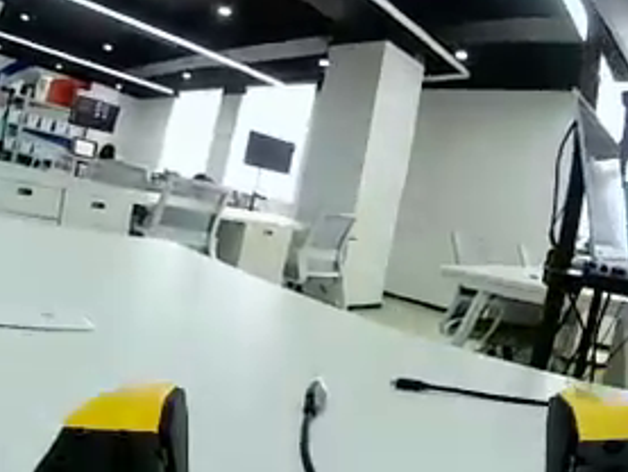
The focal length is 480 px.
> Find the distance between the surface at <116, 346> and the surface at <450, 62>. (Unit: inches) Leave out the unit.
185.0
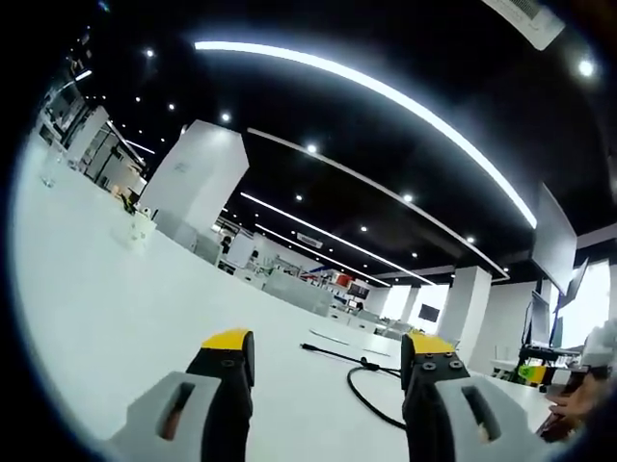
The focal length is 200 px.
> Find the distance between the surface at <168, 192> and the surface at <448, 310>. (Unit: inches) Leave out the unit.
226.3
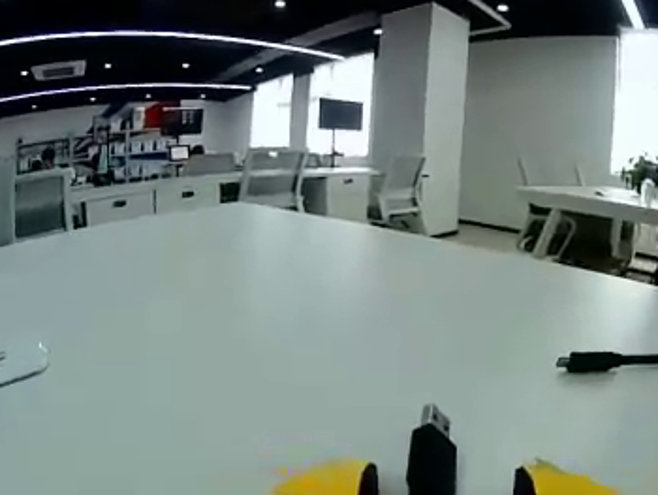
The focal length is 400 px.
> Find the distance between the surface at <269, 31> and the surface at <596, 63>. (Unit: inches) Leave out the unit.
167.4
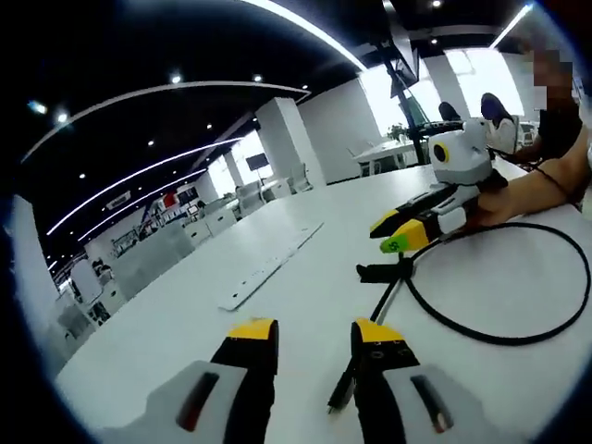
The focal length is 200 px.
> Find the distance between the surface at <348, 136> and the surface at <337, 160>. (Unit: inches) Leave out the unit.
29.8
